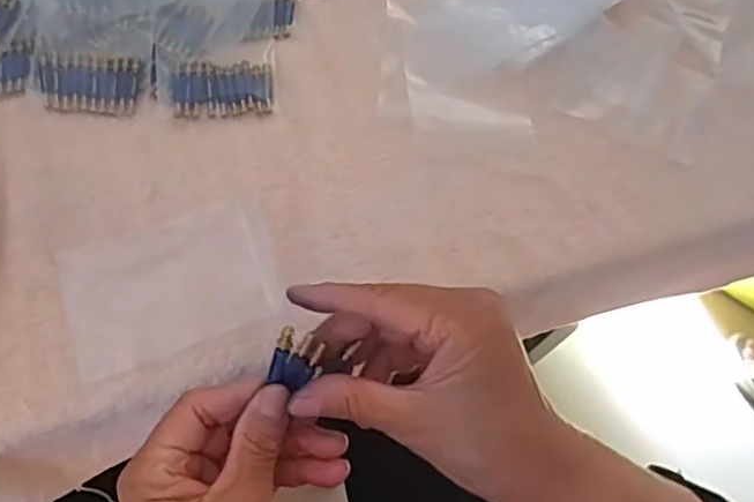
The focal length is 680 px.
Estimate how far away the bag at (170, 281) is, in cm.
37.9
